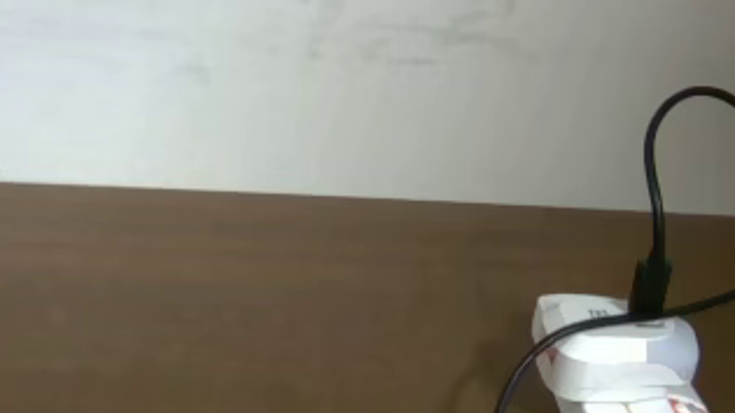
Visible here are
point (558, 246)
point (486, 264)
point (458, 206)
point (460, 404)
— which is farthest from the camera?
point (458, 206)

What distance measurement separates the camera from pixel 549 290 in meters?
0.517

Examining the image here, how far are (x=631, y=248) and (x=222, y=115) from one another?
13.04 inches

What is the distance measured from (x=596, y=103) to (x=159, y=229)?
35.2 cm

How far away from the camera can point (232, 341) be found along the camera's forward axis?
430 millimetres

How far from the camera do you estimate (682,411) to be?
358 millimetres

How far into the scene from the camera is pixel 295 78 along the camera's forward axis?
1.956 ft

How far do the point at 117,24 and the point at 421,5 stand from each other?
0.227m

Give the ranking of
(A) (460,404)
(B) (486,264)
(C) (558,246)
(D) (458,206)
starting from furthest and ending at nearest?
(D) (458,206) > (C) (558,246) > (B) (486,264) > (A) (460,404)

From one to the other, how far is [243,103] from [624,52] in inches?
11.52

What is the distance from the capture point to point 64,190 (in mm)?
607

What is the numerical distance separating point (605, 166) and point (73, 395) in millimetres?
454

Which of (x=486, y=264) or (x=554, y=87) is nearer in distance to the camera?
(x=486, y=264)

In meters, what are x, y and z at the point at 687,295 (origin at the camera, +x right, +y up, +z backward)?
(0.216, -0.061, -0.529)

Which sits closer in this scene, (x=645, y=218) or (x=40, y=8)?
(x=40, y=8)

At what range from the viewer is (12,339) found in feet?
1.349

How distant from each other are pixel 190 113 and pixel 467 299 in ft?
0.879

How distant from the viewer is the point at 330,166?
0.627m

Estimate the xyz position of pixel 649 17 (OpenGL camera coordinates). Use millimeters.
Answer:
(207, 138, -593)

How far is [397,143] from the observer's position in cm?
62.2

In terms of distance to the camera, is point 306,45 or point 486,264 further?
point 306,45

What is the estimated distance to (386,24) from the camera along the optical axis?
1.916ft

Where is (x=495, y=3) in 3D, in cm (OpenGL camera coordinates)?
(9.3, 14.8, -58.3)
